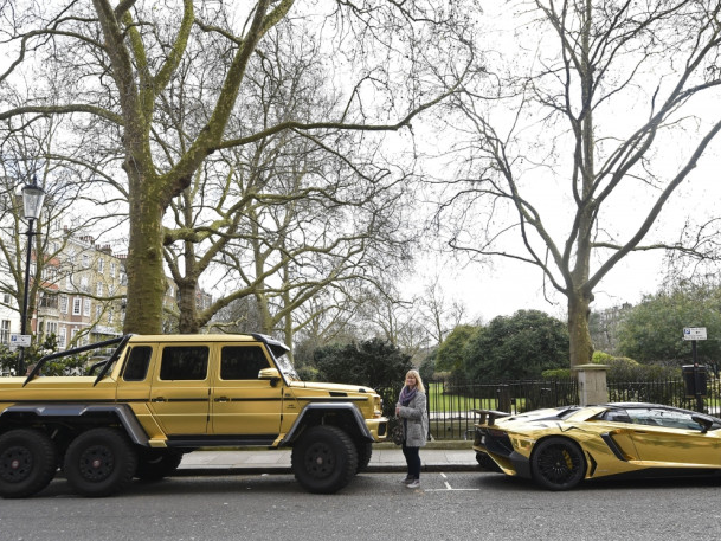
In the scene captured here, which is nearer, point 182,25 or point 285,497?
point 285,497

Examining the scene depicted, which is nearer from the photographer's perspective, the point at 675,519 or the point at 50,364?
the point at 675,519

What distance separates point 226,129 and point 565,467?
14.4 m

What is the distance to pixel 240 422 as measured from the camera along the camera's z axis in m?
9.31

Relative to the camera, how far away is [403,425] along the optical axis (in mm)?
9729

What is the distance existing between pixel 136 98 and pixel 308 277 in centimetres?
1463

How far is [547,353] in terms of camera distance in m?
26.8

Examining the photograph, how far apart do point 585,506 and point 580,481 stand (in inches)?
56.6

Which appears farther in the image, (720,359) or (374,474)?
(720,359)

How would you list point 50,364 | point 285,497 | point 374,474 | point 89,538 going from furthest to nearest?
1. point 50,364
2. point 374,474
3. point 285,497
4. point 89,538

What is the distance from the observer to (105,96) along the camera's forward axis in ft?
50.4

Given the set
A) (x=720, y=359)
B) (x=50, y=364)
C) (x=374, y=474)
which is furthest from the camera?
(x=720, y=359)

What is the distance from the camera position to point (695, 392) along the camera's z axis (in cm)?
1380

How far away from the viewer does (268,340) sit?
9.66 meters

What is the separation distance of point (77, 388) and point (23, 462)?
121cm

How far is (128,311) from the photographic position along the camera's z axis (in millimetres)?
13612

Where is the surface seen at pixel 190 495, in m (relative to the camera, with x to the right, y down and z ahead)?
(-2.47, 3.27, 9.22)

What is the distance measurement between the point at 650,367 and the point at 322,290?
14.4 meters

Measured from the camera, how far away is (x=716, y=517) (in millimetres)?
7084

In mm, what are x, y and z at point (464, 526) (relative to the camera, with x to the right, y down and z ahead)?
(1155, 2834, 6895)

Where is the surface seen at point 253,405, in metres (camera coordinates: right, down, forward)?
(-1.57, 1.99, 9.33)

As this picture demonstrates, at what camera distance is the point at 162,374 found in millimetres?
9547

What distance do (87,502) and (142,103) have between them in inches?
359
